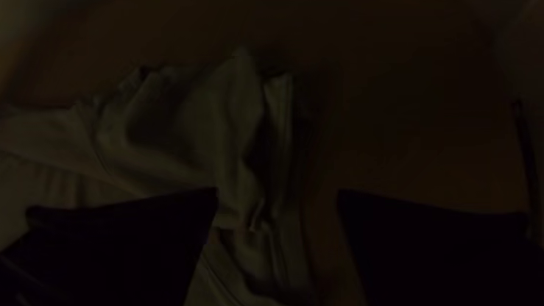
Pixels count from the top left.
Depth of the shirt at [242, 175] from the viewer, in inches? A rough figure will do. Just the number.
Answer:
7
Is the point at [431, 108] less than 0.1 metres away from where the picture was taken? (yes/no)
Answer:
No.
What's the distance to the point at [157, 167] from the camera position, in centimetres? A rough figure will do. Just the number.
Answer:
19
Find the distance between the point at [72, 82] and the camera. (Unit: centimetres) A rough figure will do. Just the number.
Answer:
24
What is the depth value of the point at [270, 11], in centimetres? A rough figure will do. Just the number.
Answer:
25
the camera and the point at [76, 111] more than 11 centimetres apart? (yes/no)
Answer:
Yes.
